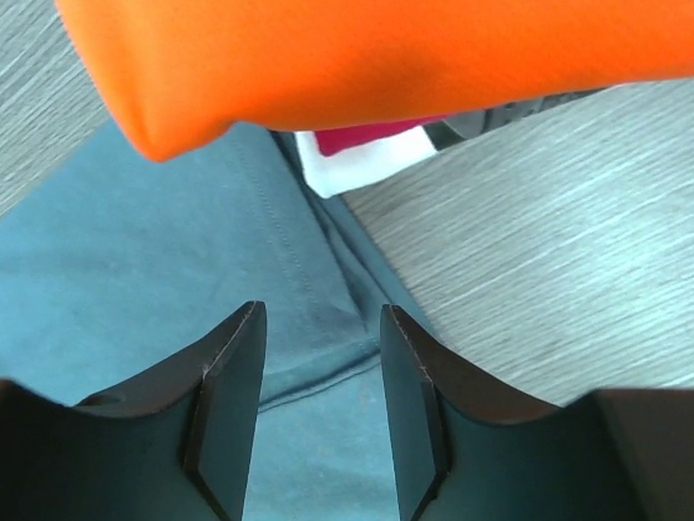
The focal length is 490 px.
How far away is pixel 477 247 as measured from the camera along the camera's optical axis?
0.629 feet

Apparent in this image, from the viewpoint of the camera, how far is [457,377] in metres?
0.090

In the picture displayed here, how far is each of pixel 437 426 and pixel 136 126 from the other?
8.5cm

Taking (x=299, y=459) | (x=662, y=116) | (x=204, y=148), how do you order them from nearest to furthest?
(x=662, y=116)
(x=204, y=148)
(x=299, y=459)

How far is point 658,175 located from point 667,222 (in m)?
0.018

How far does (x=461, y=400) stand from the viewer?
7.7 centimetres

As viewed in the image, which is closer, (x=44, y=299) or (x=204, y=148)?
(x=204, y=148)

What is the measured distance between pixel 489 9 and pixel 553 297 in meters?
0.139

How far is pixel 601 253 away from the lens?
18.5 cm

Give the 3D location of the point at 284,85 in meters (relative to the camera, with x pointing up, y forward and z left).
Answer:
(0.031, 0.087, 0.011)

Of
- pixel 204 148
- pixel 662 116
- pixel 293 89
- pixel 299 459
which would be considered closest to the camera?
pixel 293 89

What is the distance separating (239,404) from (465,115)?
10.5 cm

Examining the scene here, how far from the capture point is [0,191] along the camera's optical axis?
8.72 inches

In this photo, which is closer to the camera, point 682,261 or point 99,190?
point 682,261

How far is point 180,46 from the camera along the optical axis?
88 millimetres

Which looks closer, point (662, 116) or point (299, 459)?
point (662, 116)

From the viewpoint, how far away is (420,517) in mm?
88

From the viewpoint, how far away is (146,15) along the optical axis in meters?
0.088

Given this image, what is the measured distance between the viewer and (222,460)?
0.304 feet

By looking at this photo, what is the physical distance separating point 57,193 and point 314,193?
121 mm

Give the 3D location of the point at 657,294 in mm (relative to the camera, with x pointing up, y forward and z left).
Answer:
(-13, 185, -116)

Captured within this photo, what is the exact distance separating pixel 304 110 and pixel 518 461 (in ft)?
0.224

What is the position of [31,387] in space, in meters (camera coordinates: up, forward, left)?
(-0.065, 0.242, 0.162)
